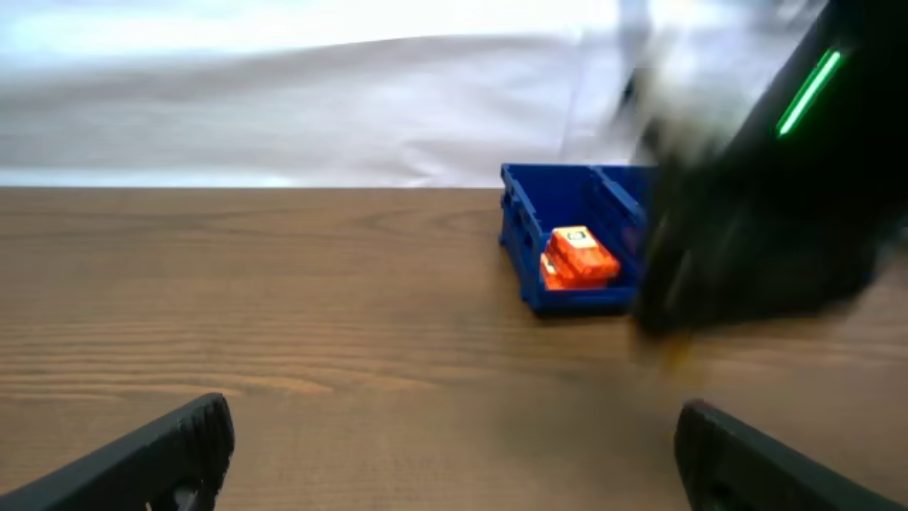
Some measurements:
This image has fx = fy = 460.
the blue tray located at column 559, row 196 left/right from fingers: Right by 96 mm
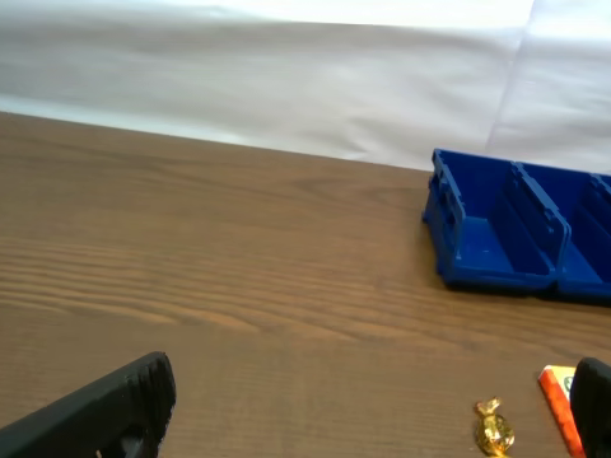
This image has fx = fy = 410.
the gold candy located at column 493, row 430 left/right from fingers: Right by 76 mm
